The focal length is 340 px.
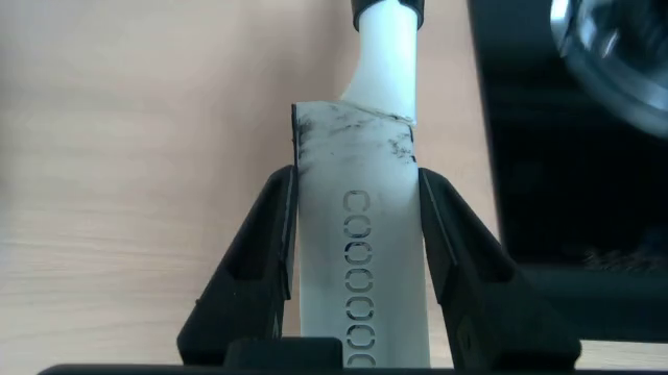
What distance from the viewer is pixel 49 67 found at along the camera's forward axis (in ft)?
0.977

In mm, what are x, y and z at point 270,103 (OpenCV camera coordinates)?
(-53, -74, 292)

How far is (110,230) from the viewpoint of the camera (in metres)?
0.245

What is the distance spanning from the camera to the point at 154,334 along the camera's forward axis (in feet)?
0.718

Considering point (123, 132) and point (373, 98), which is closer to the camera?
point (373, 98)

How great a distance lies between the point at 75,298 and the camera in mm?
226

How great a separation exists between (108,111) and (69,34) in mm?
100

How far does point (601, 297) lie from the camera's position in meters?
0.236

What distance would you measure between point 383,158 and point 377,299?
5.0 centimetres

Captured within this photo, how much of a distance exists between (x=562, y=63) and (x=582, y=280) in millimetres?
189

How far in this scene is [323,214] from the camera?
4.89 inches

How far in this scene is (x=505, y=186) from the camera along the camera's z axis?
0.264 m

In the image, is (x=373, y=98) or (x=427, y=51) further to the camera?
(x=427, y=51)

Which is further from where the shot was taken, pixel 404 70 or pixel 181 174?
pixel 181 174

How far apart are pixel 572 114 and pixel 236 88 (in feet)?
0.950

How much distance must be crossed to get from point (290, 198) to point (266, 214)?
0.011 m

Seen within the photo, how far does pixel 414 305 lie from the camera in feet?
0.385

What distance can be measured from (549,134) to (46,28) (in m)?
0.460

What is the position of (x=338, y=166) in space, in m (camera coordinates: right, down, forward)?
(0.002, -0.008, 0.126)

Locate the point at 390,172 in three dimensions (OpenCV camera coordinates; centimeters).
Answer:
(2.1, -0.6, 12.6)

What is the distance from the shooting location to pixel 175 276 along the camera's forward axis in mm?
234
